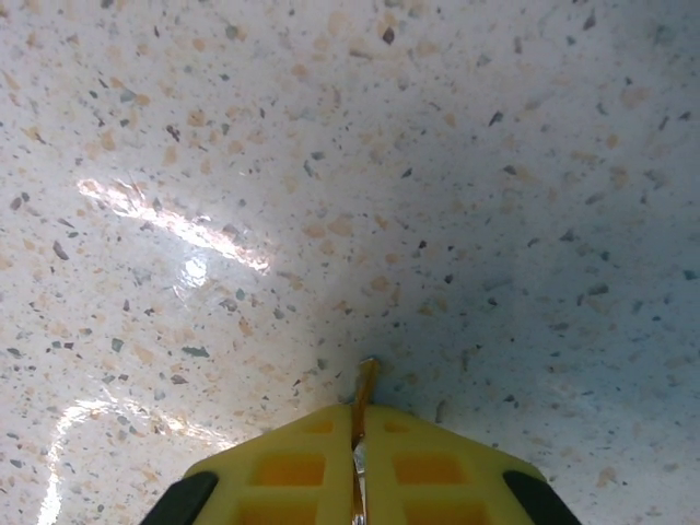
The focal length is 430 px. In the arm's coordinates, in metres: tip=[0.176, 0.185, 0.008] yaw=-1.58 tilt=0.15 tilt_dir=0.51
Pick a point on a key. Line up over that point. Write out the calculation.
Key: at (366, 381)
Going straight down, the gripper lands at: (358, 418)
Error right in the image ≈ 0.002 m
Error up in the image ≈ 0.011 m
Image right, in the arm's axes = (cos(yaw), sin(yaw)) = (cos(-1.58), sin(-1.58)) = (-0.009, -1.000)
Image up, in the arm's axes = (-sin(yaw), cos(yaw)) = (1.000, -0.009)
Move = error right × image right + error up × image up = 0.002 × (-0.009, -1.000) + 0.011 × (1.000, -0.009) = (0.011, -0.002) m
New position = tip + move = (0.176, 0.185) + (0.011, -0.002) = (0.187, 0.183) m
Length of the move = √(0.011² + (-0.002)²) = 0.011 m
Lined up to begin with (within 0.02 m)? 0.011 < 0.02, so yes
